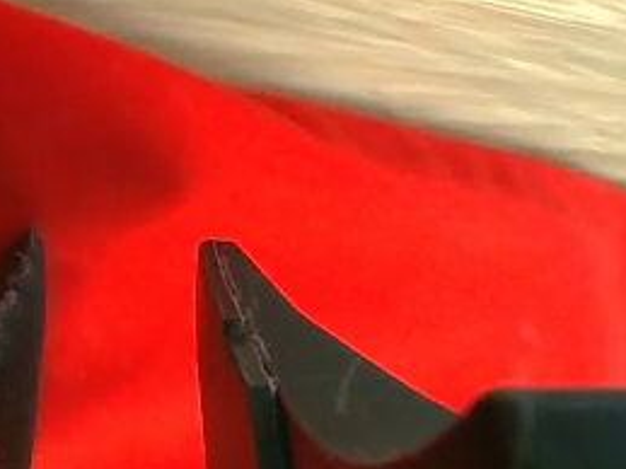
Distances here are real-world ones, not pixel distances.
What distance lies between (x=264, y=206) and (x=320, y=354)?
0.266ft

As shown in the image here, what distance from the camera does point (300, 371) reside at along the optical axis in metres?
0.09

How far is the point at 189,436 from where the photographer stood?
0.19 meters

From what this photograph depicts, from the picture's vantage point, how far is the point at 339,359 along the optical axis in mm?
98

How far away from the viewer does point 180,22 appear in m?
0.15

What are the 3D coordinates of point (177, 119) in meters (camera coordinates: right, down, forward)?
(-0.022, -0.018, 0.150)

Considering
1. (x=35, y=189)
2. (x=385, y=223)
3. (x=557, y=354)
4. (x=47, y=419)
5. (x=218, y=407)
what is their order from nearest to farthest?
(x=218, y=407), (x=35, y=189), (x=47, y=419), (x=385, y=223), (x=557, y=354)

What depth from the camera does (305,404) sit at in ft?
0.27

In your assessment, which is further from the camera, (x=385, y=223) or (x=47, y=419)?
(x=385, y=223)

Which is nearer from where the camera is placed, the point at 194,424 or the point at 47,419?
the point at 47,419

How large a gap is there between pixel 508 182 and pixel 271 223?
8.8 cm

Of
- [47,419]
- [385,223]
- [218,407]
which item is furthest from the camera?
[385,223]

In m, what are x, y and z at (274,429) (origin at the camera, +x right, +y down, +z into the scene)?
(-0.003, 0.016, 0.080)

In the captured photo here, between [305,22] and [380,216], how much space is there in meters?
0.05

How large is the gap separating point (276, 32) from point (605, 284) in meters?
0.18

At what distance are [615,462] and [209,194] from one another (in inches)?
5.14

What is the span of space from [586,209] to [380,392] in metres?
0.21

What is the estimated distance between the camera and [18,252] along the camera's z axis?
0.428 ft

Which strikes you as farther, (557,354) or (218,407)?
(557,354)

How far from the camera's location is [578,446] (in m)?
0.04

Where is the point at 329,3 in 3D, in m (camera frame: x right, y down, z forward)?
(0.003, -0.042, 0.174)

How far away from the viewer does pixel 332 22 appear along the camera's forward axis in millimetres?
176

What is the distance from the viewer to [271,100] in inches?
6.82
